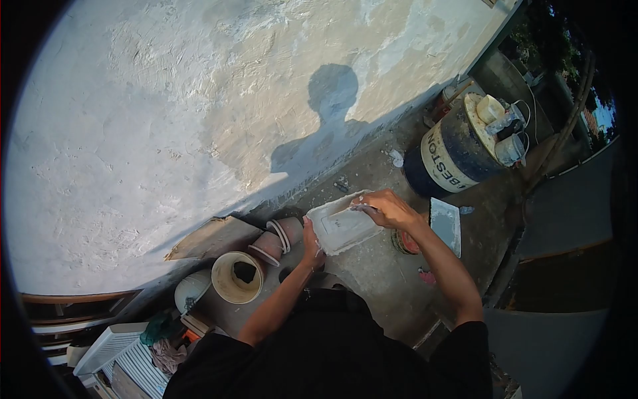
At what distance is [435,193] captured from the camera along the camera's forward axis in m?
1.509

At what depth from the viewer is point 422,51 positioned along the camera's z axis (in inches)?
27.70

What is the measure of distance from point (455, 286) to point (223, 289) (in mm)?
1203

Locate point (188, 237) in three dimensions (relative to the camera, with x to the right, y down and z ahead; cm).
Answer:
(-56.8, 16.6, 75.9)

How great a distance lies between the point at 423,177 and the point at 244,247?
1.451 m

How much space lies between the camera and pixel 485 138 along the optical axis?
2.814 ft

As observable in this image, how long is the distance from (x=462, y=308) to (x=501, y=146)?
3.471ft

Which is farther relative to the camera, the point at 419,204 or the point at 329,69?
the point at 419,204

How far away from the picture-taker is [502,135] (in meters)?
0.916

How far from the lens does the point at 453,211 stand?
46.72 inches

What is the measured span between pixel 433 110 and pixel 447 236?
1.677 meters

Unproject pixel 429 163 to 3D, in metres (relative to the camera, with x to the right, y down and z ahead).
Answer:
(0.855, -0.279, 1.365)

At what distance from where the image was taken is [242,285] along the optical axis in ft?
4.396

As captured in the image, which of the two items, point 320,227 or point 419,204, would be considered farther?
point 419,204

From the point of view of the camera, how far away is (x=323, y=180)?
5.112 feet

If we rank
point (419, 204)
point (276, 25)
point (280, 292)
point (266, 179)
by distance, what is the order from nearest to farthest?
point (276, 25)
point (280, 292)
point (266, 179)
point (419, 204)

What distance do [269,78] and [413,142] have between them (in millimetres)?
1813

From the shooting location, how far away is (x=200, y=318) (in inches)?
46.42

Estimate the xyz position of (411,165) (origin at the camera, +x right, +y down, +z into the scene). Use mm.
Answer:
(825, -306, 1626)

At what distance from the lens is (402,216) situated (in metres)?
0.371

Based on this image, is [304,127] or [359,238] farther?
[304,127]

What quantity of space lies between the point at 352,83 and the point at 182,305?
1.464 metres

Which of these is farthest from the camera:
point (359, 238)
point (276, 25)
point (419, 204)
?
point (419, 204)
